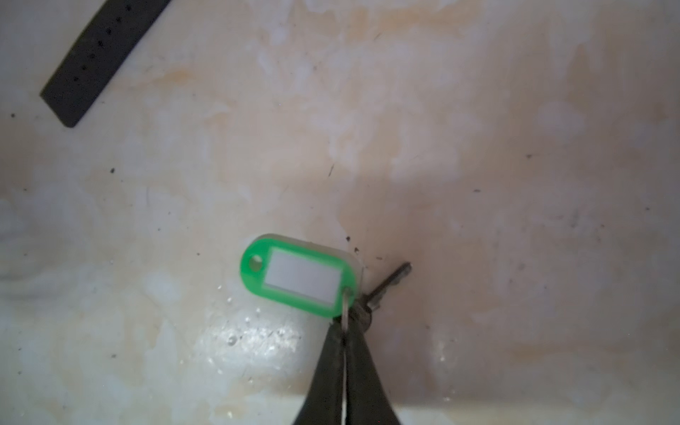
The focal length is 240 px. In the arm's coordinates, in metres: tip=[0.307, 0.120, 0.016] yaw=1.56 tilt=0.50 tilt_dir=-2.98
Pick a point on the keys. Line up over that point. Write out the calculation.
Keys: at (302, 282)
Going straight down, the gripper lands at: (342, 337)
Error right in the picture: about -0.016 m
Error up in the picture: about 0.022 m
Picture right, in the arm's axes = (cos(yaw), sin(yaw)) = (cos(1.56), sin(1.56)) = (0.011, 1.000)
Picture up, in the arm's axes = (-sin(yaw), cos(yaw)) = (-1.000, 0.011)
Move = error right * picture right + error up * picture up = -0.016 * (0.011, 1.000) + 0.022 * (-1.000, 0.011) = (-0.022, -0.016) m
New position = tip + move = (0.307, 0.120) + (-0.022, -0.016) = (0.285, 0.104) m
Length of the move = sqrt((-0.022)^2 + (-0.016)^2) = 0.027 m
Lined up to begin with (within 0.02 m)? 0.027 >= 0.02, so no
